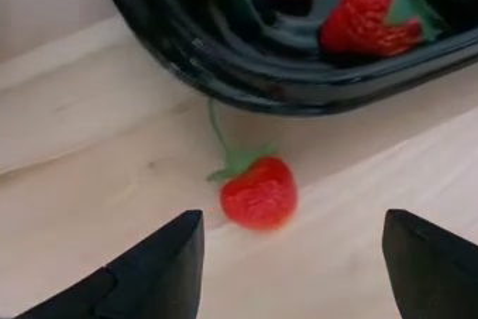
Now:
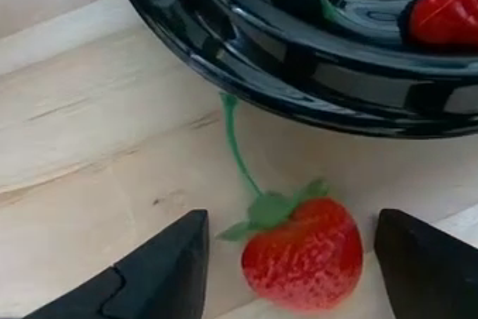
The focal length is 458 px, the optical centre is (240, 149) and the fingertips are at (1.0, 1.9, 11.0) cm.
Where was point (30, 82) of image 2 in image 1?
[51, 84]
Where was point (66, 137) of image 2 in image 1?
[82, 122]
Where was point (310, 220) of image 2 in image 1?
[263, 169]
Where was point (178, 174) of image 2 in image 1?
[165, 145]
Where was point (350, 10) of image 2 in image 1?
[283, 27]
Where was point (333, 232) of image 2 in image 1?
[277, 176]
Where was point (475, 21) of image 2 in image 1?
[358, 39]
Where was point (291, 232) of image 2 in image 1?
[250, 176]
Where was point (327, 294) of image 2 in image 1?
[277, 215]
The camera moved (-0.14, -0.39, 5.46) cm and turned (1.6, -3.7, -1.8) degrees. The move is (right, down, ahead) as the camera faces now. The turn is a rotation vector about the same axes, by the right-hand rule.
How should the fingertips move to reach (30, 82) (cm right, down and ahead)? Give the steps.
In image 1: (51, 84)
Lens distortion: small
Without the rotation = (51, 84) rotated by (-1.6, 3.7, 1.8) degrees = (87, 93)
Shift in x = 87 - 30 = 57 px
Pixels from centre = 87 - 240 = -153 px
Depth = (focal length * move right - pixels from centre * move ahead) / shift = (458 * (-0.14) - (-153) * 5.46) / 57 = (-64.12 - (-835.38)) / 57 = 771.26 / 57 = 13.5 cm
Right of the camera = (x - centre x) * depth / focal length = (30 - 240) * 13.5 / 458 = -6.2 cm
Down from the camera = (y - centre y) * depth / focal length = (82 - 149) * 13.5 / 458 = -2.0 cm
From the fingertips = (right, down, depth) - fingertips = (-6.2, -2.0, 13.5) - (1.0, 1.9, 11.0) = (-7.2, -3.9, 2.5) cm
Is that point where the fingertips would close? no
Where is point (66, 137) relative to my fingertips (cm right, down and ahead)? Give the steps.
In image 1: (82, 122)
Lens distortion: small
Without the rotation = (82, 122) rotated by (-1.6, 3.7, 1.8) degrees = (115, 131)
Shift in x = 115 - 66 = 49 px
Pixels from centre = 115 - 240 = -125 px
Depth = (focal length * move right - pixels from centre * move ahead) / shift = (458 * (-0.14) - (-125) * 5.46) / 49 = (-64.12 - (-682.5)) / 49 = 618.38 / 49 = 12.6 cm
Right of the camera = (x - centre x) * depth / focal length = (66 - 240) * 12.6 / 458 = -4.8 cm
Down from the camera = (y - centre y) * depth / focal length = (137 - 149) * 12.6 / 458 = -0.3 cm
From the fingertips = (right, down, depth) - fingertips = (-4.8, -0.3, 12.6) - (1.0, 1.9, 11.0) = (-5.8, -2.2, 1.6) cm
Is that point where the fingertips would close? no
